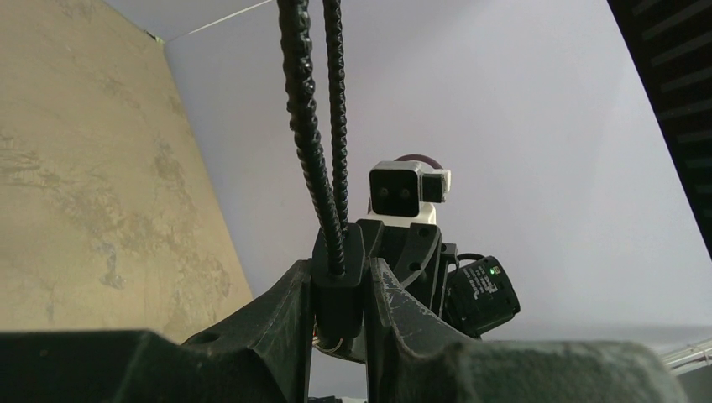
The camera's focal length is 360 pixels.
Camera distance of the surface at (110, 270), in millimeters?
404
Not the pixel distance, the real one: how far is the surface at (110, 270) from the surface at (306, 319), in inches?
15.6
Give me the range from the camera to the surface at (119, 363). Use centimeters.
3.3
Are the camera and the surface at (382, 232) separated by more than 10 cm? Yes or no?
yes
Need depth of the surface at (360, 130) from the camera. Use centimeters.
77.7
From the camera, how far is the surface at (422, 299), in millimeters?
240
